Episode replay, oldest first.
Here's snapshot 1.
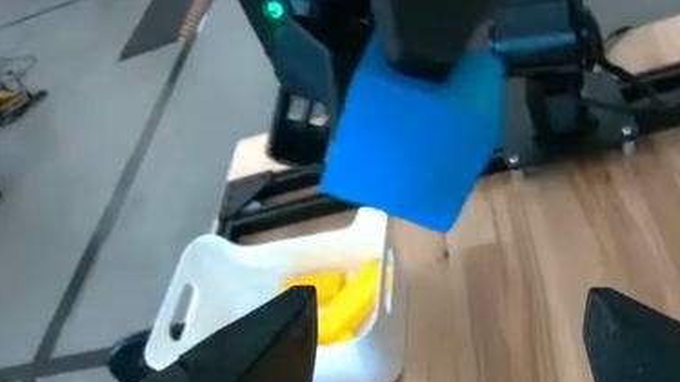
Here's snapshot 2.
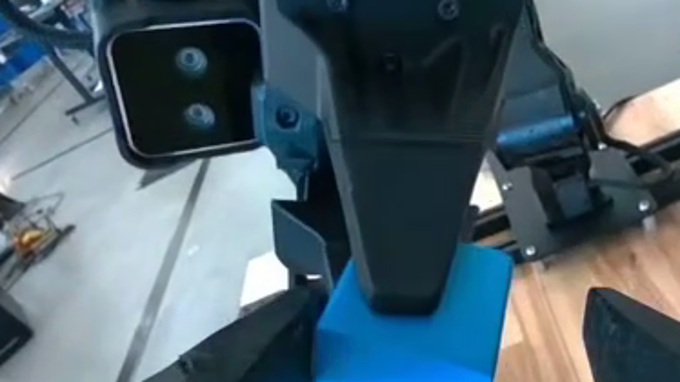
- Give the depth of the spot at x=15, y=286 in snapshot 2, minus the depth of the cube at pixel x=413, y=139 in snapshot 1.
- 3924 mm
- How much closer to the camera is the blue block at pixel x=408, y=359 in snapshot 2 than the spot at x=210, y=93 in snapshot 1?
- 3192 mm
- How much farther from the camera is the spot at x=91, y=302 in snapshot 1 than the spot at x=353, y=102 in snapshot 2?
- 2237 mm
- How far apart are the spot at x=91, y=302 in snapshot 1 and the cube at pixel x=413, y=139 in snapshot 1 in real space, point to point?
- 2467 mm
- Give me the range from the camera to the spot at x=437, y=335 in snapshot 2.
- 107 mm
